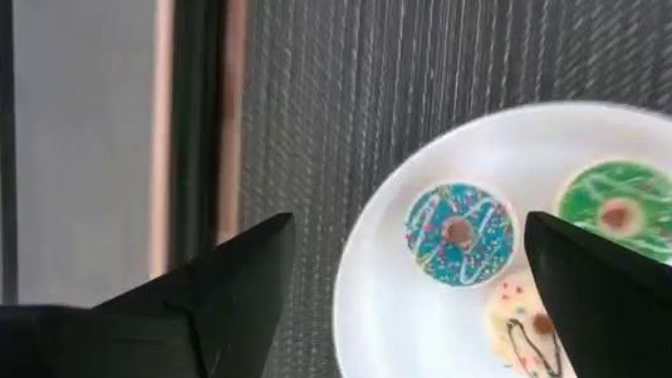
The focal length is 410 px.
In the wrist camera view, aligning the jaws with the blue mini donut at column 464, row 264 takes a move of 2.6 centimeters to the right and 4.0 centimeters down.
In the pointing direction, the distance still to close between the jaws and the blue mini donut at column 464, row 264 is 4.6 centimeters.
